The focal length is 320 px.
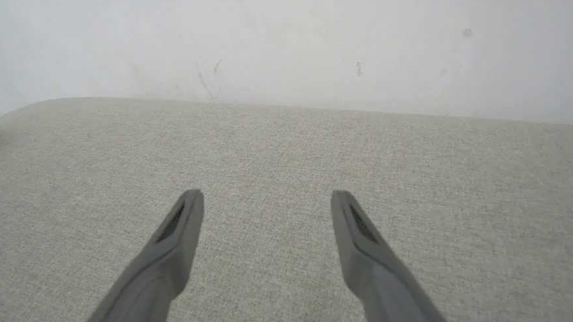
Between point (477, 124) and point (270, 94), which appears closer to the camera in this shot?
point (477, 124)

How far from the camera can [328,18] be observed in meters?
0.420

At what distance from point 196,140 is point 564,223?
26.4cm

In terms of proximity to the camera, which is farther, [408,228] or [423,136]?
[423,136]

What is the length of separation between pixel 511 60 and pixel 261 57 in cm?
31.8

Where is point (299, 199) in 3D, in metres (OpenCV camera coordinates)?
(0.008, 0.025, 0.211)

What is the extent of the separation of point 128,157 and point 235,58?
11.08 inches

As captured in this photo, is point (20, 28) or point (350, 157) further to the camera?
point (20, 28)

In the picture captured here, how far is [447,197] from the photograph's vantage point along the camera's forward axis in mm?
205

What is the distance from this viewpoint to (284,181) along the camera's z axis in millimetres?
228

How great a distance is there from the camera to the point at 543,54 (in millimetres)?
369

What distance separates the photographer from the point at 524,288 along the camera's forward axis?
0.150 metres

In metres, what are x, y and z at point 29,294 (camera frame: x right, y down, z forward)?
(-0.138, 0.072, 0.166)

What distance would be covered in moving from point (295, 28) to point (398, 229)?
1.122 ft

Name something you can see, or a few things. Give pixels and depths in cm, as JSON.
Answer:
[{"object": "white wall", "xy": [310, 8], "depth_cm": 41.9}]

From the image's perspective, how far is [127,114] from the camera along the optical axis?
14.86 inches

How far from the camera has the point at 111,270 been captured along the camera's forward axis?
0.174 meters

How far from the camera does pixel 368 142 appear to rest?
0.268 m
